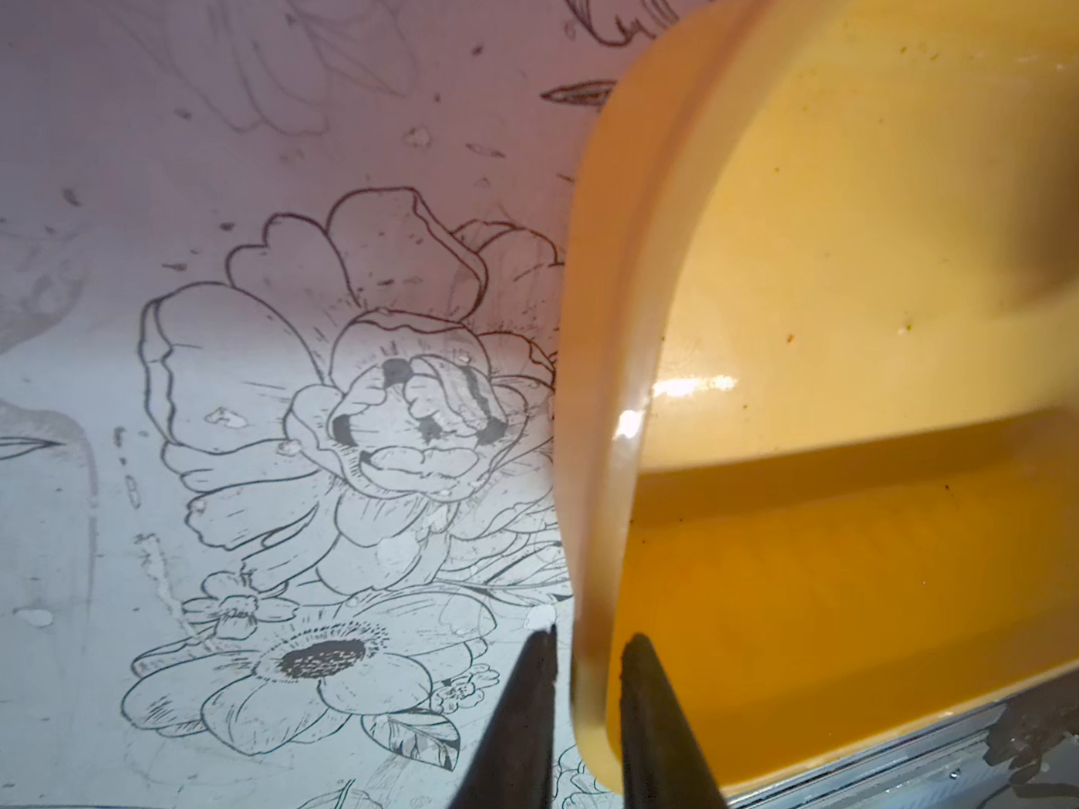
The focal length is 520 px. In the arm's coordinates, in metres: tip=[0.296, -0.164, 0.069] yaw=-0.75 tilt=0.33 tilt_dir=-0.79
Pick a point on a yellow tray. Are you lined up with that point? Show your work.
Yellow tray: pixel (949, 149)
Where the gripper would land: (595, 665)
Error right in the image ≈ 0.113 m
Error up in the image ≈ 0.074 m
Image right, in the arm's axes = (cos(yaw), sin(yaw)) = (cos(-0.75), sin(-0.75)) = (0.732, -0.682)
Image up, in the arm's axes = (-sin(yaw), cos(yaw)) = (0.682, 0.732)
Move = error right × image right + error up × image up = 0.113 × (0.732, -0.682) + 0.074 × (0.682, 0.732) = (0.133, -0.023) m
Goal = tip + move = (0.296, -0.164) + (0.133, -0.023) = (0.429, -0.187) m
Length of the move = √(0.133² + (-0.023)²) = 0.135 m
Lined up (within 0.02 m)? 0.135 ≥ 0.02, so no
